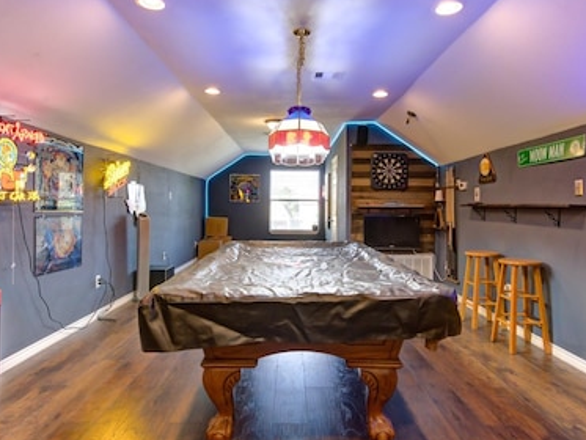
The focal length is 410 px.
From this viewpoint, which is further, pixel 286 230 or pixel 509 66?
pixel 286 230

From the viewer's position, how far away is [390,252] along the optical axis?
628cm

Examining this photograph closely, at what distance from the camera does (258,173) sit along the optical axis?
33.1ft

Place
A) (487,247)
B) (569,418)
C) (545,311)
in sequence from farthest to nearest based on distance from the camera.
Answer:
(487,247), (545,311), (569,418)

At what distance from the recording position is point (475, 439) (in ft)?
7.59

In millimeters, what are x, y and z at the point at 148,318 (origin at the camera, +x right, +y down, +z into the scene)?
(-680, 458, 1958)

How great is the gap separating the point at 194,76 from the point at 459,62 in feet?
8.18

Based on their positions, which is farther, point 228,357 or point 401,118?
point 401,118

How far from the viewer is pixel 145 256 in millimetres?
5316

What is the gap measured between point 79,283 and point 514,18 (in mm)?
4473

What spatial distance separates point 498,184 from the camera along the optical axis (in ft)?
15.1

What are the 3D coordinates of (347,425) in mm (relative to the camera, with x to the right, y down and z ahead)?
(320, 1192, 2463)

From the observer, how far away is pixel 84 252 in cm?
434

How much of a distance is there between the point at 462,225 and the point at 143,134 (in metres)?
4.31

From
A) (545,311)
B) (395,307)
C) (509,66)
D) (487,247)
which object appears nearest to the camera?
(395,307)

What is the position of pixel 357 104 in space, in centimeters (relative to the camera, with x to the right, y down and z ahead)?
(83, -150, 531)

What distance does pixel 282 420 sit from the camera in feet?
8.26

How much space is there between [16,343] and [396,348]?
299cm

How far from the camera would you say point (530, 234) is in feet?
13.2

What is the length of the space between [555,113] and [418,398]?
251cm

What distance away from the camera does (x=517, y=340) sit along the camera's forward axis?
4.05 m

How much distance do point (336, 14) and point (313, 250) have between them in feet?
7.29

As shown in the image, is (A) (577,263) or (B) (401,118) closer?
(A) (577,263)
